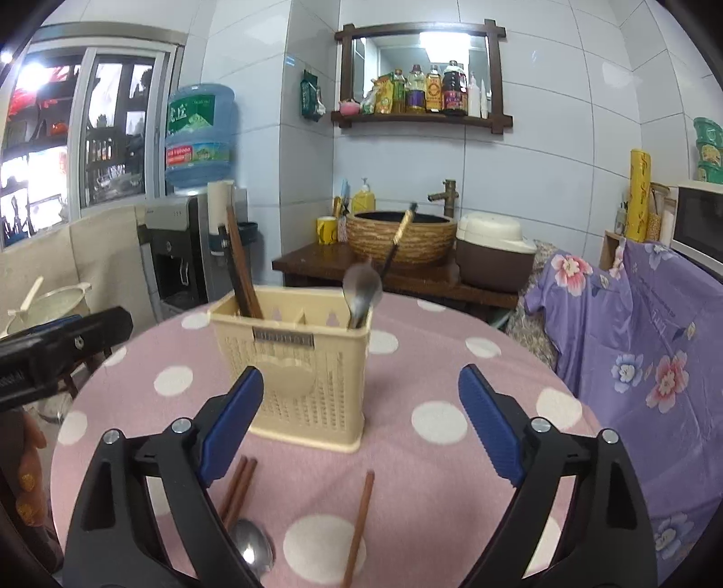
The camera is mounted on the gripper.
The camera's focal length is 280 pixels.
### Need the camera-distance difference: the spot at pixel x=403, y=228 minus the spot at pixel x=339, y=342. Reply in plain English.
Relative to the spot at pixel x=339, y=342, the spot at pixel x=403, y=228 is further back by 3.8 cm.

### Which one is farther, camera-wise: the spot at pixel x=327, y=163 or the spot at pixel x=583, y=267? Reply in plain English.
Ranking the spot at pixel x=327, y=163 and the spot at pixel x=583, y=267 by depth, the farther comes out as the spot at pixel x=327, y=163.

### Give the 3D distance separating the spot at pixel x=583, y=267 and the spot at pixel x=340, y=199. Reply in plain English.
distance from the spot at pixel x=583, y=267 to the spot at pixel x=340, y=199 is roughly 99.4 cm

